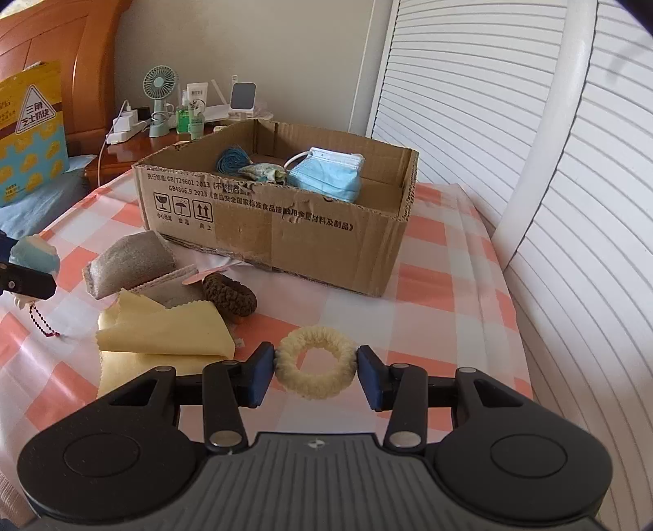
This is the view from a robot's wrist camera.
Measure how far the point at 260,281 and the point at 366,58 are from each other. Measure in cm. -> 95.0
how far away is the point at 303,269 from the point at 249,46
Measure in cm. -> 91.7
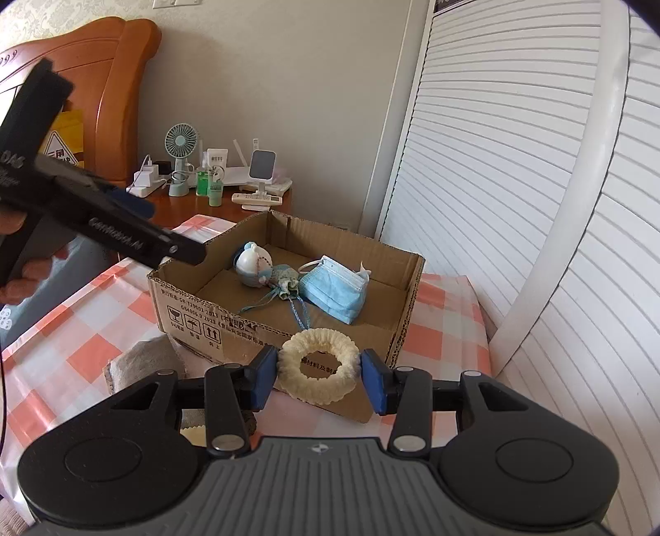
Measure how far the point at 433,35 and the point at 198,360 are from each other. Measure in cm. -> 102.9
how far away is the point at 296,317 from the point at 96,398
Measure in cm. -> 24.4
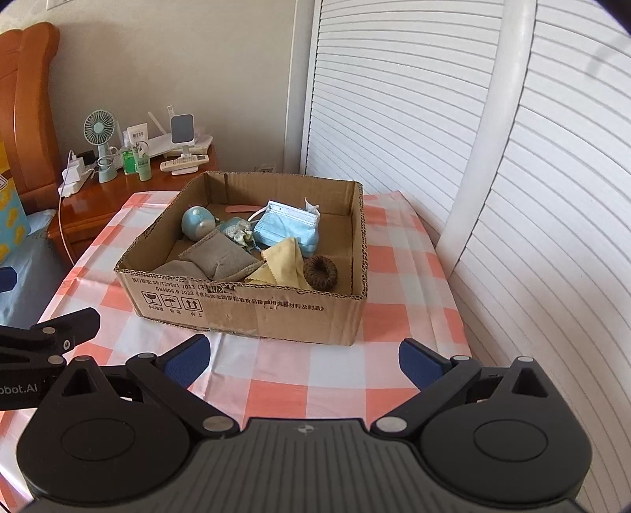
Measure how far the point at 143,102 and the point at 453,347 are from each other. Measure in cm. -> 105.3
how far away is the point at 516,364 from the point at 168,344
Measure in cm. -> 31.3
